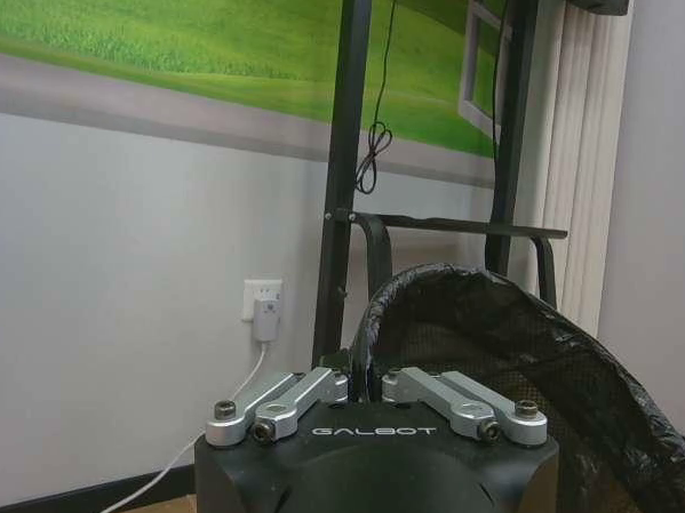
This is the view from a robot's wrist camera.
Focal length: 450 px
Range to point <563, 46> (m)? Answer: 1.175 meters or so.
Range to point <279, 151> (m)? Answer: 0.914 meters or so.
Range to point <86, 77> (m)? Answer: 0.714 meters or so.
Range to point <26, 258> (m)? Answer: 0.699 meters or so.
Range to point <316, 137> (m)? Answer: 0.957 meters or so.
